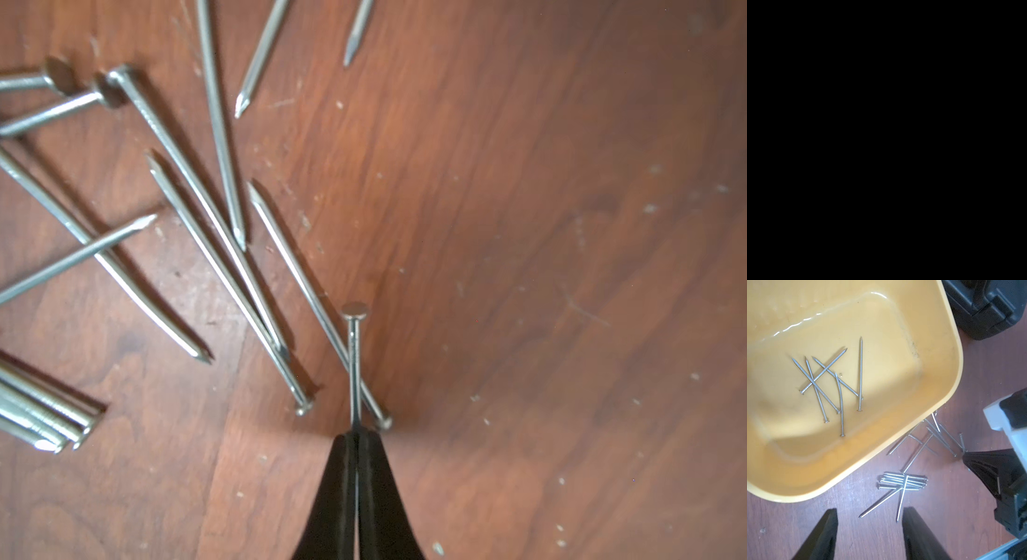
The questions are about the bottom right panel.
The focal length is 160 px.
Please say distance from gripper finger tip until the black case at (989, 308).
25.8 cm
